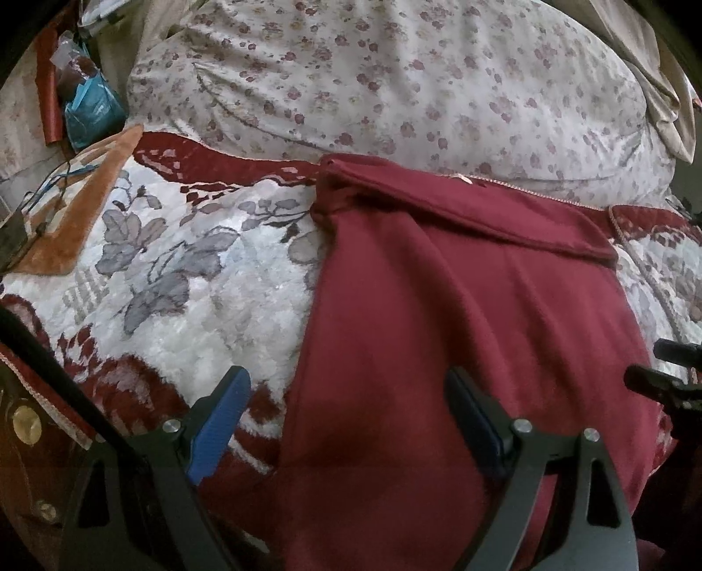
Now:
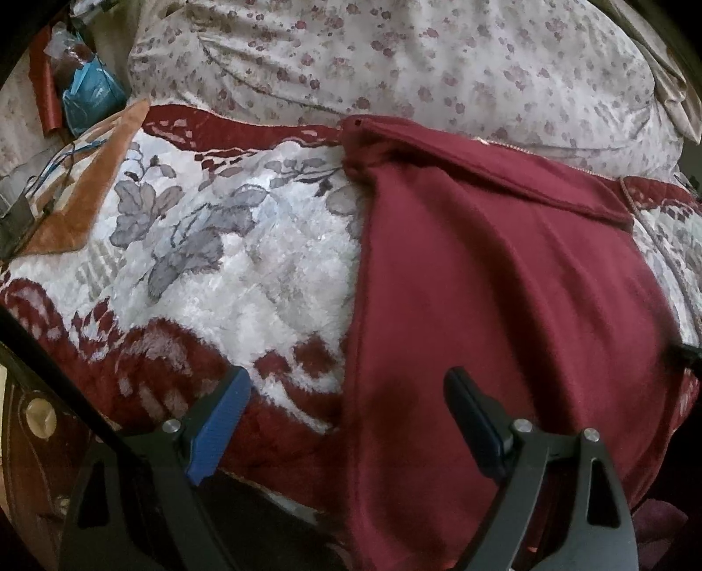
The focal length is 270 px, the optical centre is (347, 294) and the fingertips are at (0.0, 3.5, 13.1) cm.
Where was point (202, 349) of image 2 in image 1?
[163, 387]
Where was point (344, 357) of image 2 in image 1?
[286, 407]
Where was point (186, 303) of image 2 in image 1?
[152, 343]
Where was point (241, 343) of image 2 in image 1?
[196, 386]
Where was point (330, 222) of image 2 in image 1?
[288, 272]
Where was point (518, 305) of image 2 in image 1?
[468, 364]
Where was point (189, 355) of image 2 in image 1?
[152, 391]
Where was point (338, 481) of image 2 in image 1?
[276, 518]
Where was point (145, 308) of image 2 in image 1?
[119, 342]
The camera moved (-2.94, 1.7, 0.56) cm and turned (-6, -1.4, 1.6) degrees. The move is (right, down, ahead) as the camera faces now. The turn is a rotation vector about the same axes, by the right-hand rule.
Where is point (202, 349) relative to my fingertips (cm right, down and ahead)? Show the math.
Match in image 1: (163, 387)
Lens distortion: too large to triangulate
Depth by eye ≈ 14.4 cm
Right of the camera ≈ -8.8 cm
Down from the camera ≈ 3.3 cm
From the fingertips = (right, down, depth) - fingertips = (-8.8, 3.3, 14.4) - (0.0, 3.5, 13.1) = (-8.8, -0.2, 1.3) cm
Would closing now pinch that exact spot? no
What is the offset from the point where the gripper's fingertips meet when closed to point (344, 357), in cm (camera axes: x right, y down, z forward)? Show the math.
Match in image 1: (286, 407)
Lens distortion: too large to triangulate
Depth by eye ≈ 15.4 cm
Right of the camera = (x - centre x) · depth / focal length = (344 - 347) · 15.4 / 270 = -0.2 cm
Down from the camera = (y - centre y) · depth / focal length = (357 - 294) · 15.4 / 270 = 3.6 cm
From the fingertips = (right, down, depth) - fingertips = (-0.2, 3.6, 15.4) - (0.0, 3.5, 13.1) = (-0.2, 0.1, 2.3) cm
Would closing now pinch that exact spot? no
